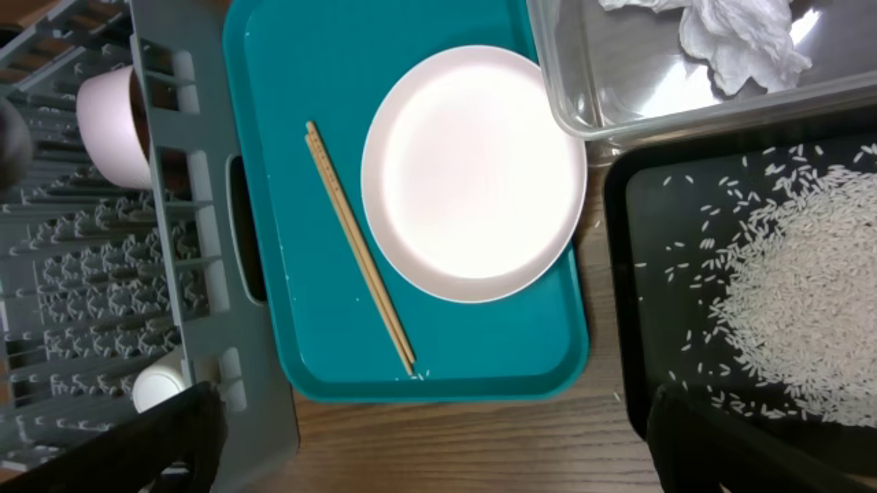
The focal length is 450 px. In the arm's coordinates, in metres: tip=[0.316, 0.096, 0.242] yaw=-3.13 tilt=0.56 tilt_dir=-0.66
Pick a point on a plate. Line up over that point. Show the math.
Plate: at (476, 175)
Going straight down, the gripper lands at: (588, 266)
Error right in the picture ≈ -0.087 m
Error up in the picture ≈ 0.066 m
Picture right, in the arm's axes = (cos(yaw), sin(yaw)) = (cos(-3.13), sin(-3.13)) = (-1.000, -0.012)
Picture up, in the arm's axes = (-sin(yaw), cos(yaw)) = (0.012, -1.000)
Move = error right × picture right + error up × picture up = -0.087 × (-1.000, -0.012) + 0.066 × (0.012, -1.000) = (0.088, -0.065) m
New position = tip + move = (0.316, 0.096) + (0.088, -0.065) = (0.404, 0.031) m
Length of the move = √(0.088² + (-0.065)²) = 0.109 m
Lined up already (within 0.02 m)? 0.109 ≥ 0.02, so no
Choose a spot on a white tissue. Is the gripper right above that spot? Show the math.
White tissue: at (735, 36)
Going straight down, the gripper lands at: (588, 266)
Error right in the picture ≈ 0.074 m
Error up in the picture ≈ 0.132 m
Picture right, in the arm's axes = (cos(yaw), sin(yaw)) = (cos(-3.13), sin(-3.13)) = (-1.000, -0.012)
Picture up, in the arm's axes = (-sin(yaw), cos(yaw)) = (0.012, -1.000)
Move = error right × picture right + error up × picture up = 0.074 × (-1.000, -0.012) + 0.132 × (0.012, -1.000) = (-0.072, -0.133) m
New position = tip + move = (0.316, 0.096) + (-0.072, -0.133) = (0.244, -0.037) m
Length of the move = √((-0.072)² + (-0.133)²) = 0.151 m
Lined up (within 0.02 m)? 0.151 ≥ 0.02, so no
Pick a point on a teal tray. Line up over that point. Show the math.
Teal tray: at (321, 54)
Going straight down, the gripper lands at: (588, 266)
Error right in the picture ≈ -0.243 m
Error up in the picture ≈ 0.181 m
Picture right, in the arm's axes = (cos(yaw), sin(yaw)) = (cos(-3.13), sin(-3.13)) = (-1.000, -0.012)
Picture up, in the arm's axes = (-sin(yaw), cos(yaw)) = (0.012, -1.000)
Move = error right × picture right + error up × picture up = -0.243 × (-1.000, -0.012) + 0.181 × (0.012, -1.000) = (0.245, -0.178) m
New position = tip + move = (0.316, 0.096) + (0.245, -0.178) = (0.561, -0.082) m
Length of the move = √(0.245² + (-0.178)²) = 0.303 m
Lined up already (within 0.02 m)? 0.303 ≥ 0.02, so no
